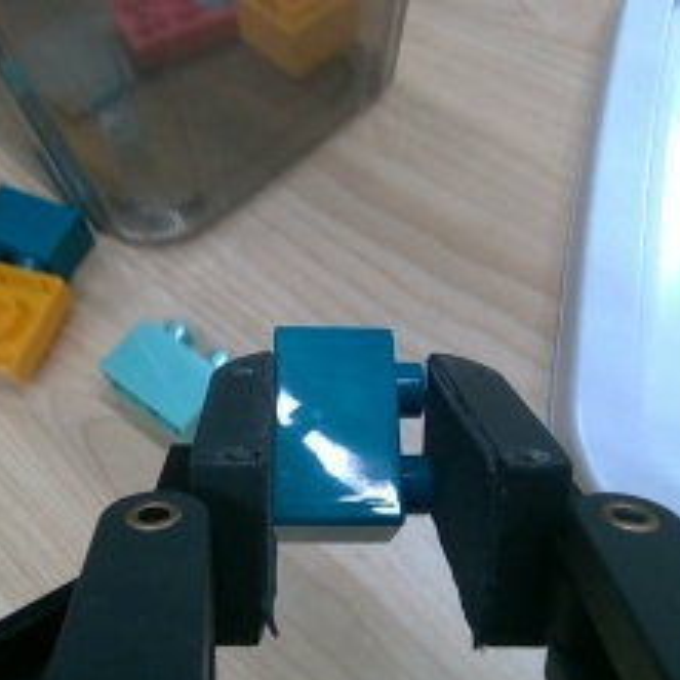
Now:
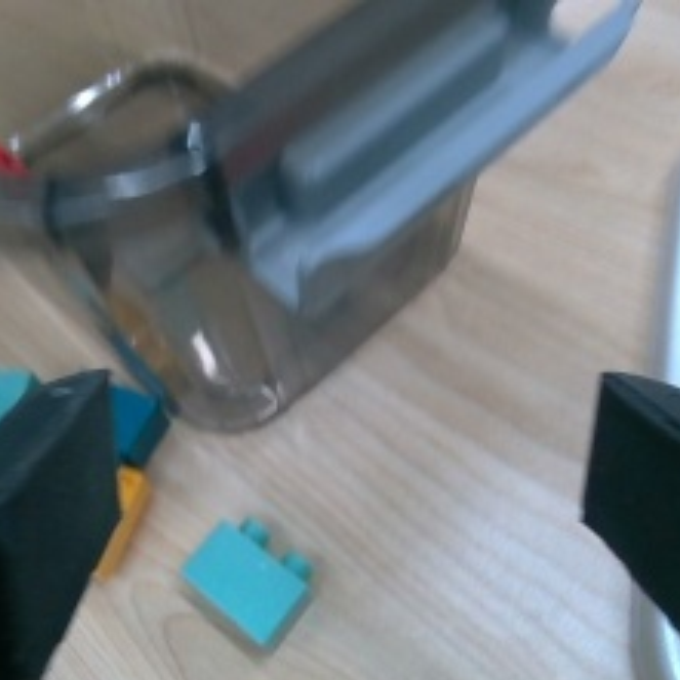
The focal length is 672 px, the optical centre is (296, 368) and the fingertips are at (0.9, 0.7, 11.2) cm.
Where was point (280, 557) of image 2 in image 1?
[204, 354]
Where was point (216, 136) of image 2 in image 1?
out of view
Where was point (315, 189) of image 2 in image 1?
out of view
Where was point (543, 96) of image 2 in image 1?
out of view
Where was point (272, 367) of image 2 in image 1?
[202, 181]
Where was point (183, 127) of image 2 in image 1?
out of view
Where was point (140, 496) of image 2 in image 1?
[58, 305]
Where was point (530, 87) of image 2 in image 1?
out of view
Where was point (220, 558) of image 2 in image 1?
[140, 351]
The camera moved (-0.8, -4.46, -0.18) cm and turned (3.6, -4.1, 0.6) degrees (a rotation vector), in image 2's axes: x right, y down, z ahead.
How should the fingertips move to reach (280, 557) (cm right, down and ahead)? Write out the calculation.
In image 1: (204, 354)
Lens distortion: small
Corrected for the turn = (204, 354) rotated by (-3.6, 4.1, -0.6) degrees = (253, 397)
Shift in y = 397 - 557 = -160 px
Pixels from centre = 397 - 368 = 29 px
Depth = (focal length * move down - pixels from centre * move ahead) / shift = (672 * (-4.46) - 29 * (-0.18)) / (-160) = (-2997.12 - (-5.22)) / (-160) = -2991.9 / (-160) = 18.7 cm
Right of the camera = (x - centre x) * depth / focal length = (280 - 296) * 18.7 / 672 = -0.4 cm
Down from the camera = (y - centre y) * depth / focal length = (557 - 368) * 18.7 / 672 = 5.3 cm
From the fingertips = (right, down, depth) - fingertips = (-0.4, 5.3, 18.7) - (0.9, 0.7, 11.2) = (-1.3, 4.6, 7.5) cm
Is that point where the fingertips would close? no
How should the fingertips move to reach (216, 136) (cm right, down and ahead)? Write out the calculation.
In image 1: out of view, so can't triangulate
Depth: about 10.3 cm
Right of the camera = (x - centre x) * depth / focal length = (216 - 296) * 10.3 / 672 = -1.2 cm
Down from the camera = (y - centre y) * depth / focal length = (136 - 368) * 10.3 / 672 = -3.6 cm
From the fingertips = (right, down, depth) - fingertips = (-1.2, -3.6, 10.3) - (0.9, 0.7, 11.2) = (-2.1, -4.3, -0.9) cm
Is that point where the fingertips would close? no
